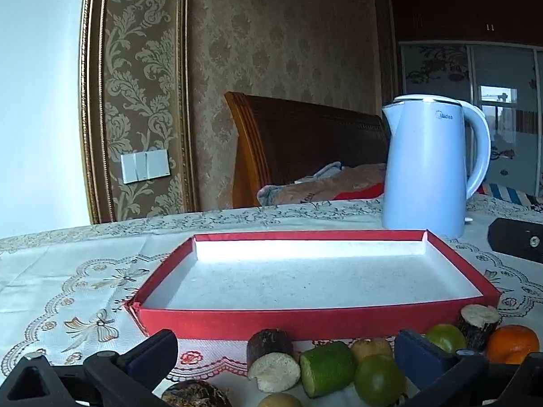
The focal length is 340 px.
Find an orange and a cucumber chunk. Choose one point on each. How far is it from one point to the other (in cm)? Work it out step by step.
Orange: pixel (513, 342), depth ≈ 19.8 cm
Cucumber chunk: pixel (329, 368), depth ≈ 20.0 cm
Difference across the image ≈ 13.9 cm
Depth difference = 20.0 - 19.8 = 0.2 cm
Straight-line distance = √(difference across the image² + depth difference²) = √(13.9² + 0.2²) = 13.9 cm
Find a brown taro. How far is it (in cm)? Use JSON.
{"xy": [197, 400], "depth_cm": 17.7}
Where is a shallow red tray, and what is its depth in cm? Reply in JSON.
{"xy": [299, 314], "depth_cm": 25.4}
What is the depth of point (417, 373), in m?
0.11
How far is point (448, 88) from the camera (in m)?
3.08
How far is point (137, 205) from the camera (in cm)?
98.2
